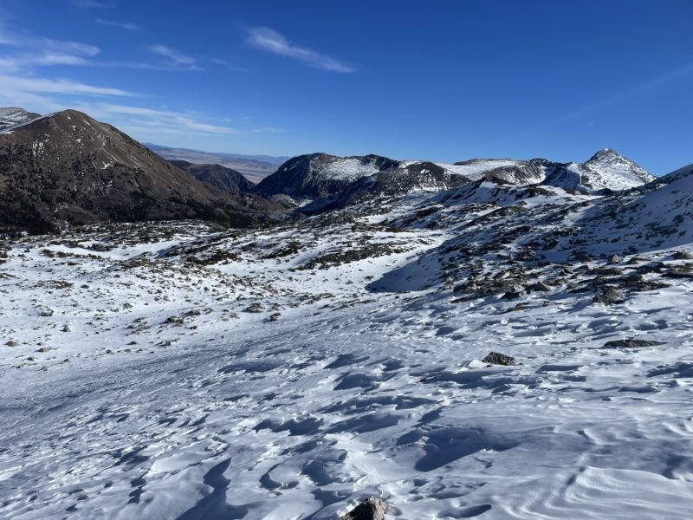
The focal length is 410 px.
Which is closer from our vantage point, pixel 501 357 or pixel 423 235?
pixel 501 357

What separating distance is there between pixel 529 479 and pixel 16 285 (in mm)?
33092

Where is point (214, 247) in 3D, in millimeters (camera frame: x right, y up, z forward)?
(-17367, 1651, 53500)

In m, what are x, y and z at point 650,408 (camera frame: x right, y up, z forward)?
(4.35, -2.13, 5.84)

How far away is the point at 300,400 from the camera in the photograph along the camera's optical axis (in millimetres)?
9602

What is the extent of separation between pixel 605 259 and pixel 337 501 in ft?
83.2

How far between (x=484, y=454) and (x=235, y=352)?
12886mm

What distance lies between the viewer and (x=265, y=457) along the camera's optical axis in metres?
6.69

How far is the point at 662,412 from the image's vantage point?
221 inches

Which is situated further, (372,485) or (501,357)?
(501,357)

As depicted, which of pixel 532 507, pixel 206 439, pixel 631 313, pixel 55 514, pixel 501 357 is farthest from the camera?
pixel 631 313

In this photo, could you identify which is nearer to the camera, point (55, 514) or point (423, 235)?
point (55, 514)

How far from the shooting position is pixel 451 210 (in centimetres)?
7775

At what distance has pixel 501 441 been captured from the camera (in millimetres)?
5672

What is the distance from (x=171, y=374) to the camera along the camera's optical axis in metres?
14.6

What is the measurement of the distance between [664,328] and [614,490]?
8.14 meters

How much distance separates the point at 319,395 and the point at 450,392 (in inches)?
126

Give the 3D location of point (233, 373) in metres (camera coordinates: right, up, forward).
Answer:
(-3.71, -3.71, 13.37)

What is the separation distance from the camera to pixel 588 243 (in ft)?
101

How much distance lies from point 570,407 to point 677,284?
35.6ft

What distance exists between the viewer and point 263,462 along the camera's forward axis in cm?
647

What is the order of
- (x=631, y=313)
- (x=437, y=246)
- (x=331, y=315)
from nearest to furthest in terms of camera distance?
(x=631, y=313)
(x=331, y=315)
(x=437, y=246)

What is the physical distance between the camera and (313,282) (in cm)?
3797
